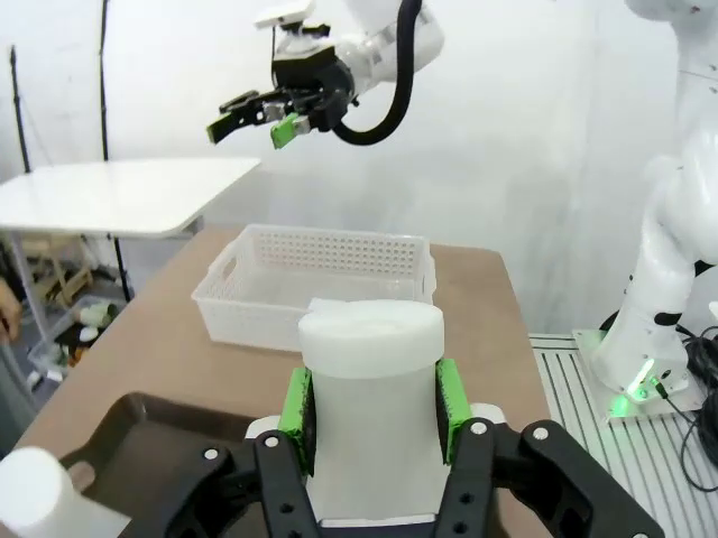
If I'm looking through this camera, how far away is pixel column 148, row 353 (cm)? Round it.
It's roughly 47 cm from the lens.
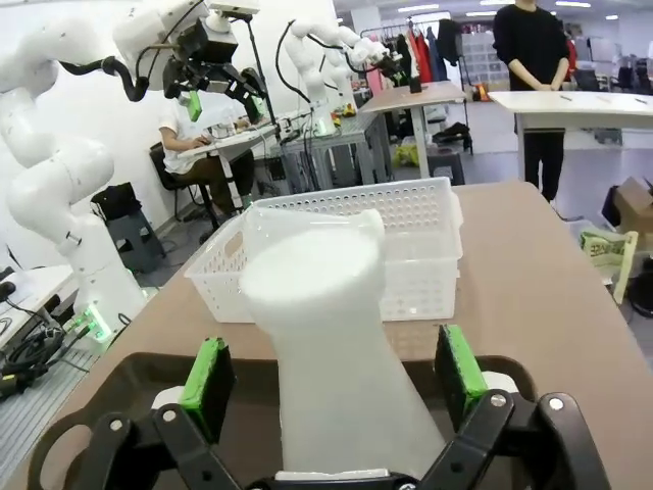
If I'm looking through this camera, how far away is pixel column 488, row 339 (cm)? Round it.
It's roughly 30 cm from the lens.
